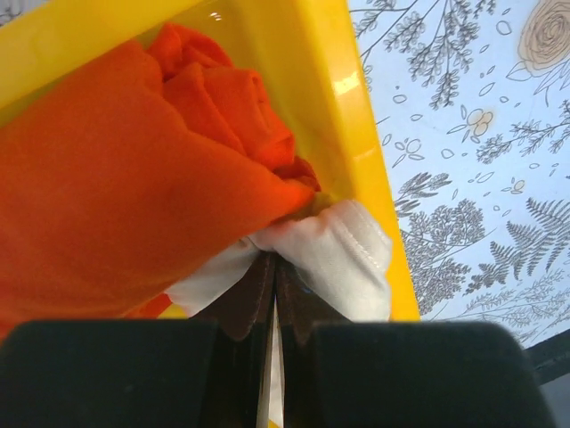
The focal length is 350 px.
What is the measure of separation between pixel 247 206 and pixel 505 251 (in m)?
0.239

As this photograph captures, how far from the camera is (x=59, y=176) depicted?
10.2cm

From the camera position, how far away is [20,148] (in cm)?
10.0

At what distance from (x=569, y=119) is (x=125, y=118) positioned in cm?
24.1

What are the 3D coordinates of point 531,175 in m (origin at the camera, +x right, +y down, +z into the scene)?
(0.162, -0.027, 0.221)

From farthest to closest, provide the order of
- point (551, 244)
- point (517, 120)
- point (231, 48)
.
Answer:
point (551, 244)
point (517, 120)
point (231, 48)

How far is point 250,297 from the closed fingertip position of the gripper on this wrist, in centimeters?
5.7

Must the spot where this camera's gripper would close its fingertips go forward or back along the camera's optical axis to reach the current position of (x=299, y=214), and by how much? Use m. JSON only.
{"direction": "back", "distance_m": 0.028}

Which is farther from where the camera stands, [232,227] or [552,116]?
[552,116]

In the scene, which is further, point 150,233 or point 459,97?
point 459,97

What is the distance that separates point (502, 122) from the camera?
191 millimetres

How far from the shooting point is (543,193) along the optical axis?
0.771 ft

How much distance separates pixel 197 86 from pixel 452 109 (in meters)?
0.136

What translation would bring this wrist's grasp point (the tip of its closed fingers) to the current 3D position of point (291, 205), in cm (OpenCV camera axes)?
(0.6, -2.2, -3.6)

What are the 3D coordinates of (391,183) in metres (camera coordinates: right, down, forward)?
(0.063, -0.019, 0.193)

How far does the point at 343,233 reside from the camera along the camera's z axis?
0.358ft

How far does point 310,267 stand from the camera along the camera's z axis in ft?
0.361

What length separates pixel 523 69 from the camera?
6.91 inches

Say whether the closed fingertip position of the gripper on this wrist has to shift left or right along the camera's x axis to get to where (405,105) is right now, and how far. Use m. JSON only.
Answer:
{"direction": "right", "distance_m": 0.063}

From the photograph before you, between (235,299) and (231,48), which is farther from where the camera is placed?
(231,48)

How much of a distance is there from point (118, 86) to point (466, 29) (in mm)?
150

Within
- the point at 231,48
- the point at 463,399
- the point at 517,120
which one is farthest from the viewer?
the point at 517,120

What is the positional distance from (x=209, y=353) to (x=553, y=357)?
0.522 meters

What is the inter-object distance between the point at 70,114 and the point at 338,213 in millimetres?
85

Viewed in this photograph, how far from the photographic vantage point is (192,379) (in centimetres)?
3.0

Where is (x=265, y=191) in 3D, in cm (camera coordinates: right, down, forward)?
(-0.4, -0.8, 10.6)

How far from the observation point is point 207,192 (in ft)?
0.345
